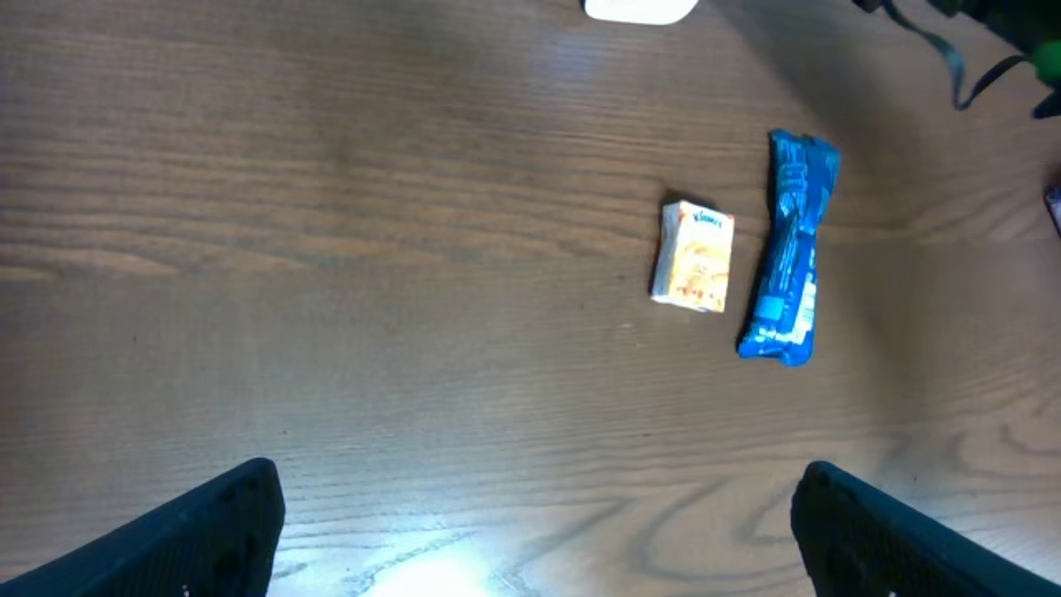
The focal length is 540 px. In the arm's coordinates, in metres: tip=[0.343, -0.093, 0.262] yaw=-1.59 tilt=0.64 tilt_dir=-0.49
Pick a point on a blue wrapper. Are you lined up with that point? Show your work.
Blue wrapper: pixel (780, 337)
Spot straight below the gripper: (398, 389)
Error right in the picture ≈ 0.291 m
Error up in the picture ≈ 0.040 m
Picture right, in the arm's axes = (cos(yaw), sin(yaw)) = (cos(-1.59), sin(-1.59)) = (-0.019, -1.000)
Picture up, in the arm's axes = (-sin(yaw), cos(yaw)) = (1.000, -0.019)
Move = error right * picture right + error up * picture up = 0.291 * (-0.019, -1.000) + 0.040 * (1.000, -0.019) = (0.034, -0.292) m
Target = tip + move = (0.343, -0.093) + (0.034, -0.292) = (0.377, -0.385) m
Length of the move = sqrt(0.034^2 + (-0.292)^2) = 0.294 m
Lined up (within 0.02 m)? 0.294 >= 0.02, so no
